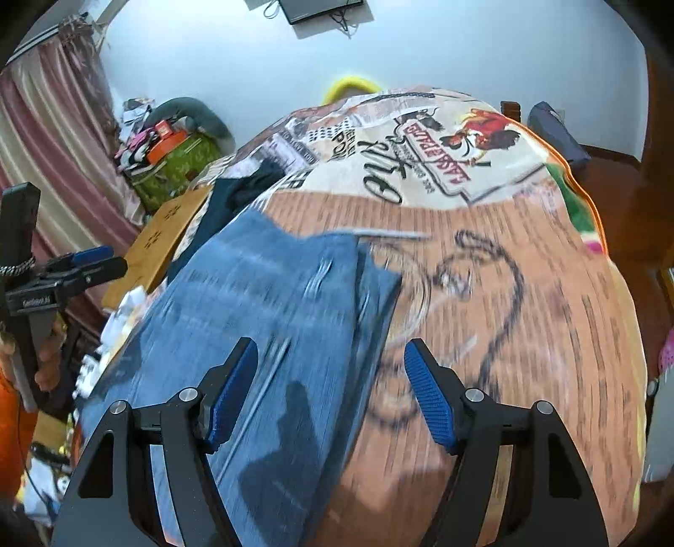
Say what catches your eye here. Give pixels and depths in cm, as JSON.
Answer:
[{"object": "printed bedspread", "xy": [526, 319], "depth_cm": 16.8}, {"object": "dark garment", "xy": [239, 189], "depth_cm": 41.9}]

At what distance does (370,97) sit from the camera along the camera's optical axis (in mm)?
574

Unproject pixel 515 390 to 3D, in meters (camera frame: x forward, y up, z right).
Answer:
(0.139, -0.080, 0.134)

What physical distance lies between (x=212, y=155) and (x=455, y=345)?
186.1 cm

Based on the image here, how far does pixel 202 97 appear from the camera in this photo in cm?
127.6

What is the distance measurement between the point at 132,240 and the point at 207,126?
3.010ft

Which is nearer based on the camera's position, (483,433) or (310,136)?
(483,433)

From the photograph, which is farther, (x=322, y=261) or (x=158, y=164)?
(x=158, y=164)

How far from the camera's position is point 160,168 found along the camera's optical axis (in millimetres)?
1274

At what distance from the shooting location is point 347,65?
1049 mm

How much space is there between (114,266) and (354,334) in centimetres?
20.5

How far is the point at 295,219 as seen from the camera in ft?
1.091

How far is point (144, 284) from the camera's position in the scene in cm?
58.7

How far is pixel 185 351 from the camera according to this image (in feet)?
0.576

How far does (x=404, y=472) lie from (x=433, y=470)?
19mm

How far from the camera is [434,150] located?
40.9 cm

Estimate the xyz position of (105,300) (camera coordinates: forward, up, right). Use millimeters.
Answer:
(643, -72, -757)
